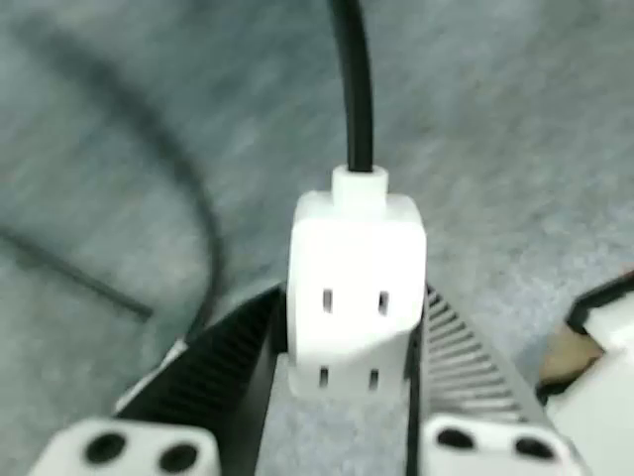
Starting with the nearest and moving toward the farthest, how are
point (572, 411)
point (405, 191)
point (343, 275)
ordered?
point (343, 275) < point (405, 191) < point (572, 411)

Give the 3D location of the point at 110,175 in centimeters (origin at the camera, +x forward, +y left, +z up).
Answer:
(13.5, 6.2, 1.9)

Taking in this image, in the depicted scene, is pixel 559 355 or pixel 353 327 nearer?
pixel 353 327

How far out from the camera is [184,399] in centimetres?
8.6

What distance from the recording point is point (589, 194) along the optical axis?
0.162m

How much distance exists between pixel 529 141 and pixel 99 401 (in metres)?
0.190

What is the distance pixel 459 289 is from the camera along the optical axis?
0.177m

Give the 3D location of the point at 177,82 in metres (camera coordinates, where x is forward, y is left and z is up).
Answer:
(0.124, 0.038, 0.043)

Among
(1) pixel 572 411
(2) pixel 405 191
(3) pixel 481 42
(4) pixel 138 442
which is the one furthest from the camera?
(1) pixel 572 411

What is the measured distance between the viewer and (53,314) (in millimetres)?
159

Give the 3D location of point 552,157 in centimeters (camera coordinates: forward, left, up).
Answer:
(15.2, -8.0, 2.8)

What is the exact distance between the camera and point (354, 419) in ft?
0.685

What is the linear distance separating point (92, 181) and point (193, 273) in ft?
0.144

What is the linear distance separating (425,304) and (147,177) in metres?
0.090

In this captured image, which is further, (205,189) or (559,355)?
(559,355)

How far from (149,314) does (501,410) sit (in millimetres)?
126

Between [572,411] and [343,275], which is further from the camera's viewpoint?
[572,411]

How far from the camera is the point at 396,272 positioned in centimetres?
10.6

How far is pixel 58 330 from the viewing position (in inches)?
6.40

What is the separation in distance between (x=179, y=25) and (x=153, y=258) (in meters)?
0.074

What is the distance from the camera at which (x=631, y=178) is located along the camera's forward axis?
0.160m

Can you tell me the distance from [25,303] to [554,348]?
0.703ft

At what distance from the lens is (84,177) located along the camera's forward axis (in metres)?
0.134
